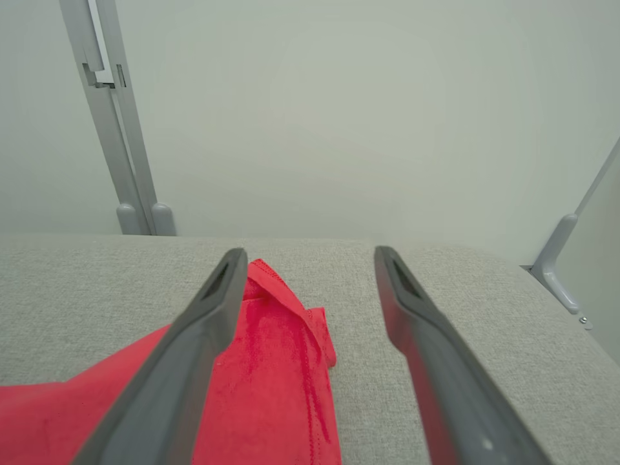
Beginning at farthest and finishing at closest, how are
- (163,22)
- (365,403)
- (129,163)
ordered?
(129,163)
(163,22)
(365,403)

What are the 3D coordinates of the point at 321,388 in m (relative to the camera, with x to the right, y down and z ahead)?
(0.007, 0.094, 0.192)

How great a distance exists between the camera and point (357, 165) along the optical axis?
64.3cm

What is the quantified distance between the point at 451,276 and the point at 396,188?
36.0 centimetres

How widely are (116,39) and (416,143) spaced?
550 millimetres

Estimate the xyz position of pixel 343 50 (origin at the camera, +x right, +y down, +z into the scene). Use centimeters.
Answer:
(5.5, -30.0, 52.4)

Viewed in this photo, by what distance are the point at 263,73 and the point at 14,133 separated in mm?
468

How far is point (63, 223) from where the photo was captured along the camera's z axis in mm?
653

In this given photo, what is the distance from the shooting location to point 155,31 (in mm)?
484

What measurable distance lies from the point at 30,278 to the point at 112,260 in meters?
0.070

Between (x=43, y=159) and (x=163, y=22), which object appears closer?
(x=163, y=22)

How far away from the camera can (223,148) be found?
0.599m

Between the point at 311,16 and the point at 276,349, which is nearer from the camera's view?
the point at 276,349

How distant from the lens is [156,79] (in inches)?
20.52

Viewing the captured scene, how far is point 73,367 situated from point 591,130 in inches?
35.46

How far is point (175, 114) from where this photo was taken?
0.556 metres

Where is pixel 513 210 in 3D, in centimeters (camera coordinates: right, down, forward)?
(46.4, -4.9, 74.0)

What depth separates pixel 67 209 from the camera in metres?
0.637

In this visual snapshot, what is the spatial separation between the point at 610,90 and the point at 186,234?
89.4 cm

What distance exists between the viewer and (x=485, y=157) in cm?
65.8

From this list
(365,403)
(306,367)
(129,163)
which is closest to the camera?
(306,367)

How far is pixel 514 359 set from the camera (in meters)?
0.265

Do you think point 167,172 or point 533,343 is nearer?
point 533,343
